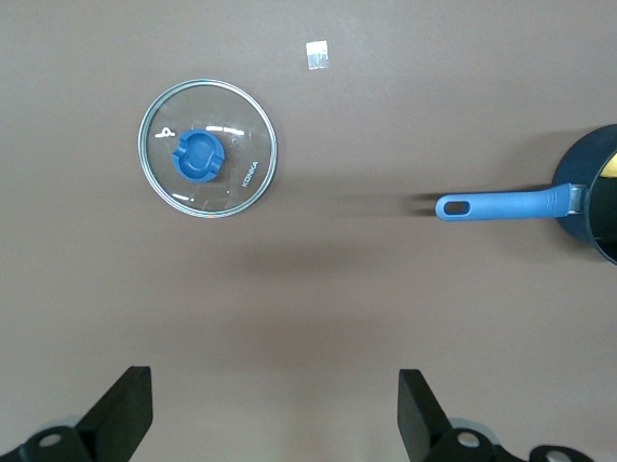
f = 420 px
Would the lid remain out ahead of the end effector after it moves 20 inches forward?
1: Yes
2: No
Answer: 2
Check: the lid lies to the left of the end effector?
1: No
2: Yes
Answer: 2
